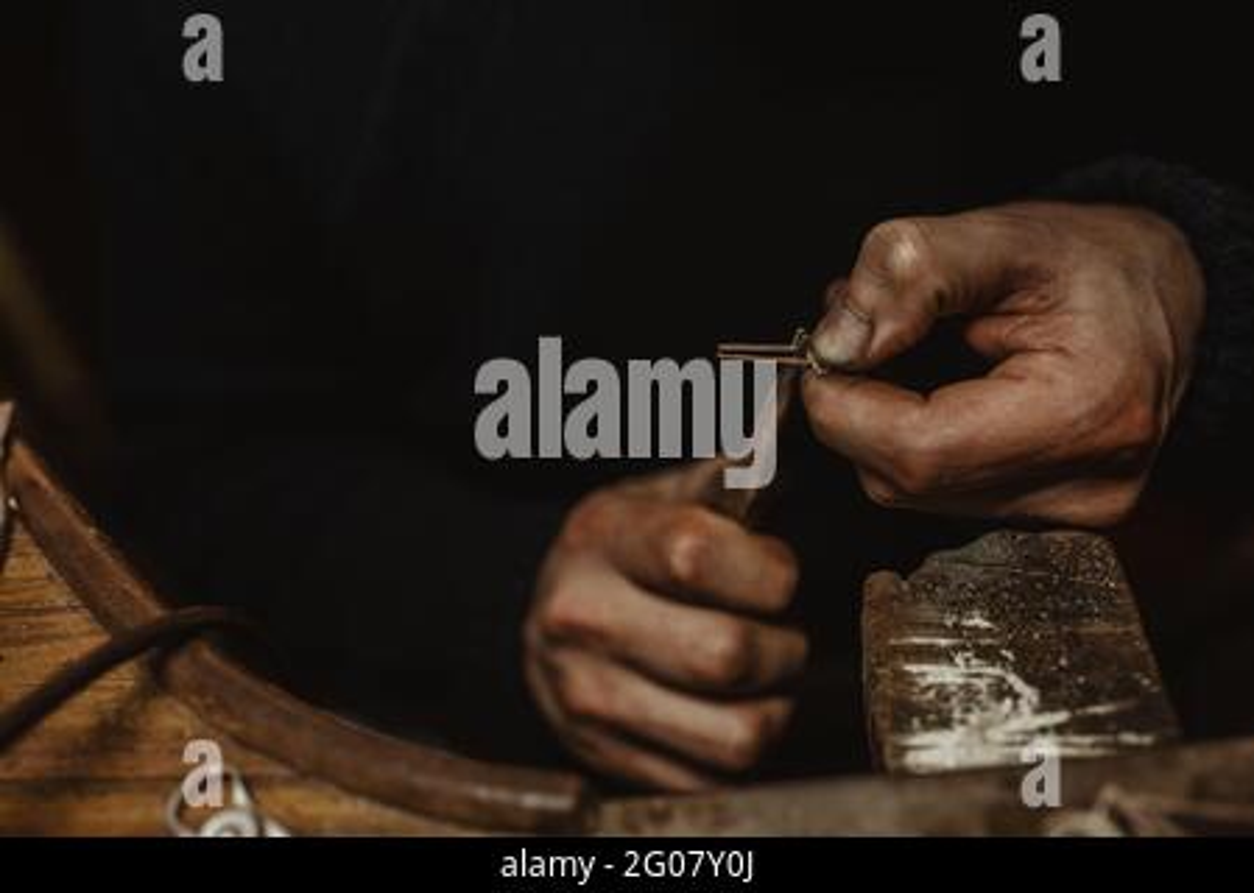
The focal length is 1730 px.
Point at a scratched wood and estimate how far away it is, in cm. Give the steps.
Pixel: (1009, 657)
Edge pixels: (864, 665), (1149, 651)
Size in the image = √((1149 − 864)² + (665 − 651)²) = 285 px
Real size ≈ 7.5 cm
Distance from the camera = focal length × real size ÷ size in the image = 1730 × 7.5 ÷ 285 = 45.5 cm
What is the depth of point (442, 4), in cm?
63.8
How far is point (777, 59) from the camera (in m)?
0.65
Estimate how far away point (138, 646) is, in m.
0.45
